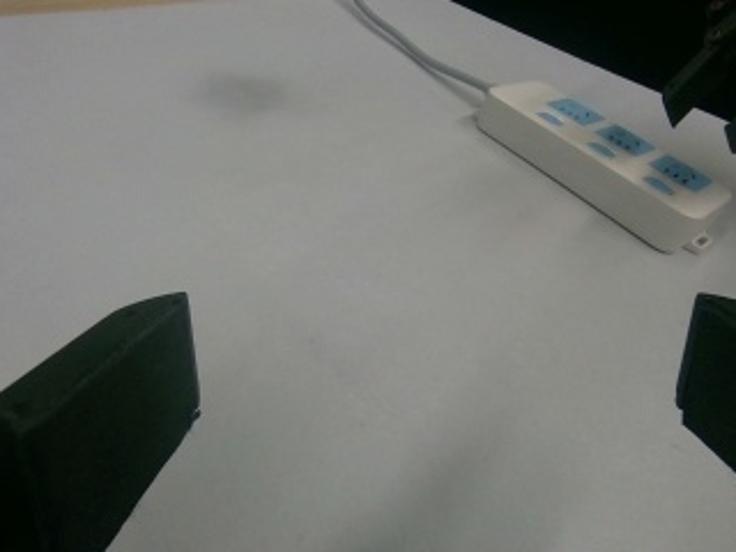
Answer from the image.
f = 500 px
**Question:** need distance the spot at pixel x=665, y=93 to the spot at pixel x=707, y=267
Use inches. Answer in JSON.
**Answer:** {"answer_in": 4}

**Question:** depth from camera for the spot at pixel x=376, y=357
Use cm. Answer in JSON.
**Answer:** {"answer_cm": 20}

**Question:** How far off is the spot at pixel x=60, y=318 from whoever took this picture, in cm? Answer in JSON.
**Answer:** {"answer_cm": 19}

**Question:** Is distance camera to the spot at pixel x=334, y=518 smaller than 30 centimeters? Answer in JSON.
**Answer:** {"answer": true}

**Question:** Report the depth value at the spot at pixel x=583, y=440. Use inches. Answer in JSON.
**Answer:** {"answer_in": 7}

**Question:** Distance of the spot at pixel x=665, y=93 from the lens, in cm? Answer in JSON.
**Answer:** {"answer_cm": 27}

